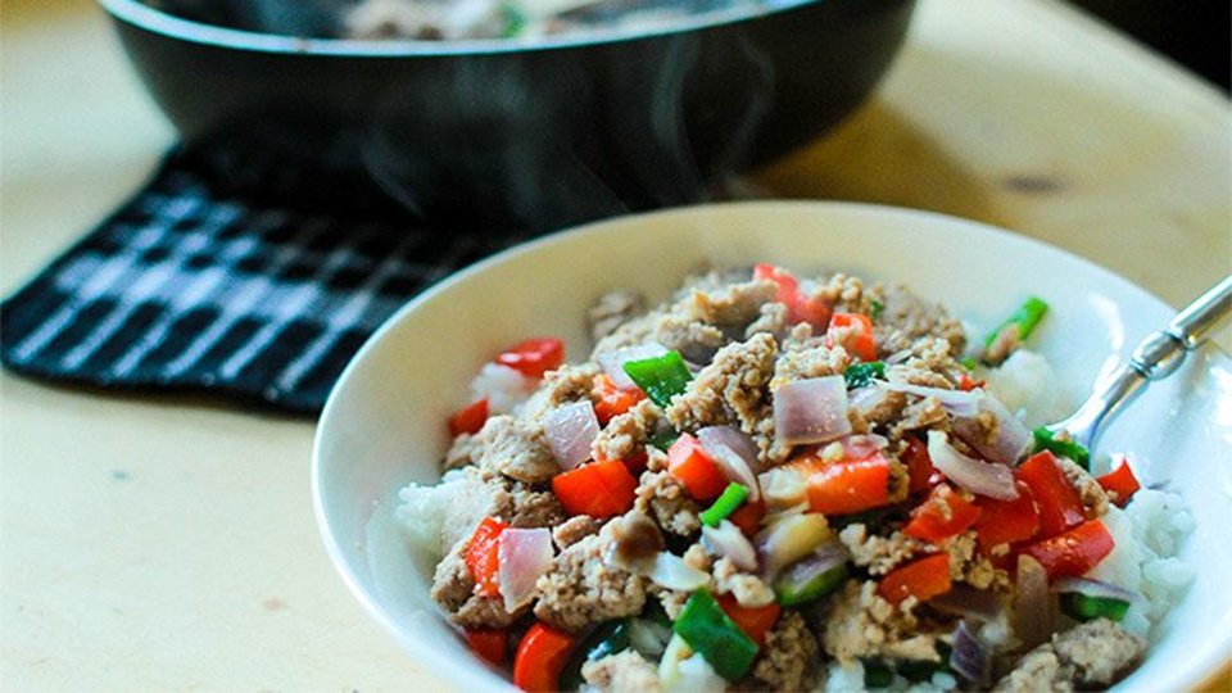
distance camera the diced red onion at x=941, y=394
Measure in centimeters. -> 45.0 centimeters.
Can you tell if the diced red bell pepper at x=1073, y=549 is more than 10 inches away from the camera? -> Yes.
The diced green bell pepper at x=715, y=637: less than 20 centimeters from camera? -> No.
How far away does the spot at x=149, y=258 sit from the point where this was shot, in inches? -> 25.9 inches.
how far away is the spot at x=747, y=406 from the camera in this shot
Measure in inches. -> 17.9 inches.
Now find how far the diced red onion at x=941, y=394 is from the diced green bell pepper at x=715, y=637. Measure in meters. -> 0.077 meters.
